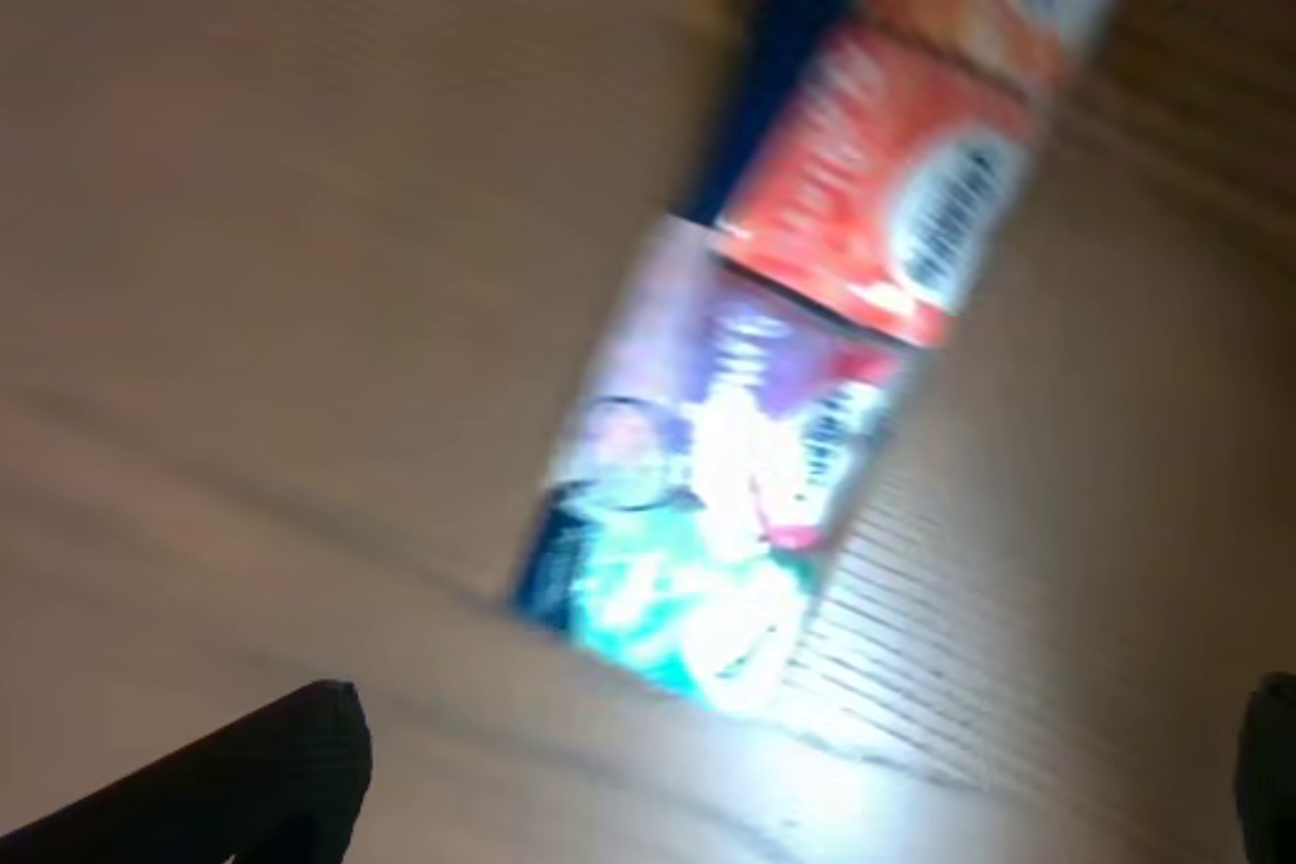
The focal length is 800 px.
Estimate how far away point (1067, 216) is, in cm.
21.0
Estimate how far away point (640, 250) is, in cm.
22.6
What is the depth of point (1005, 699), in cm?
24.7
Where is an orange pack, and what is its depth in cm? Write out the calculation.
Pixel: (887, 171)
Edge pixels: (821, 302), (942, 61)
Size in pixels = √((942 - 821)² + (302 - 61)²) = 270 px
True size ≈ 5.0 cm
Distance = focal length × true size / size in pixels = 800 × 5.0 / 270 = 14.8 cm
